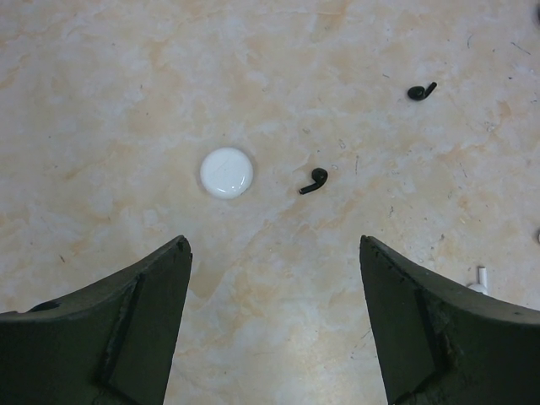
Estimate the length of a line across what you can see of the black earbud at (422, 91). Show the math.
Real size ≈ 3.0 cm
Edge pixels: (407, 95), (434, 89)
Apparent size = √((434 - 407)² + (95 - 89)²) = 28 px
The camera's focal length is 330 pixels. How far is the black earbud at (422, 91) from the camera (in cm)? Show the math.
Depth = focal length × real size / apparent size = 330 × 3.0 / 28 = 35.4 cm
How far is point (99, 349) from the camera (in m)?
0.072
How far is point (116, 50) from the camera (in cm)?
35.1
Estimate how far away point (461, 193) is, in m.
0.321
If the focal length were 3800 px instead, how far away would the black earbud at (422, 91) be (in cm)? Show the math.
Depth = focal length × real size / apparent size = 3800 × 3.0 / 28 = 407.1 cm
